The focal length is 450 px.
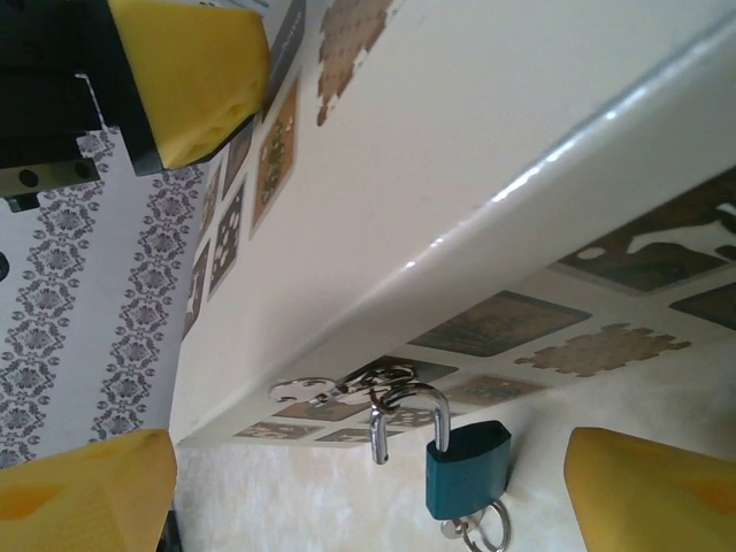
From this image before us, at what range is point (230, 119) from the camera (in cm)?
15.7

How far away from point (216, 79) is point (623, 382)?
14.9 centimetres

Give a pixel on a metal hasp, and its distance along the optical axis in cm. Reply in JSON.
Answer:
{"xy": [334, 390], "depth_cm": 11.1}

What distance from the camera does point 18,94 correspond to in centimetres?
14.5

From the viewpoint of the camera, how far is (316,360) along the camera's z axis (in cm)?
8.9

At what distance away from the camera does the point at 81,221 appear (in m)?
0.672

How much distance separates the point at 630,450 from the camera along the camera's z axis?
79 millimetres

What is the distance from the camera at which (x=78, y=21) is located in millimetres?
157

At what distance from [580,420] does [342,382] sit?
0.068 m

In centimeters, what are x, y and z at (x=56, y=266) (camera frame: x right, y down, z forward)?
(-46.0, -2.2, 66.2)

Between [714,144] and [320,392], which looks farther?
[320,392]

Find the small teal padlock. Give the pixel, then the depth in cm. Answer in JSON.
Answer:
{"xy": [466, 468], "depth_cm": 12.3}

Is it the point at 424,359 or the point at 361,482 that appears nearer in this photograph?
the point at 424,359

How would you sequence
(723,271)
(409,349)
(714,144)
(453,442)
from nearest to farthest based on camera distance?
(714,144), (723,271), (409,349), (453,442)

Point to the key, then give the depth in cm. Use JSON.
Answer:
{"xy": [458, 527], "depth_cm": 14.6}

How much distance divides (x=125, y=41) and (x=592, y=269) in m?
0.165

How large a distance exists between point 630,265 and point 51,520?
0.086 meters

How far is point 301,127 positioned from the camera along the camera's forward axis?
4.38 inches

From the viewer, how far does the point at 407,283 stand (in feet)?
0.201

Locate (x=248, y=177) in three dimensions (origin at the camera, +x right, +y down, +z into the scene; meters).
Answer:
(-0.041, -0.035, 0.155)
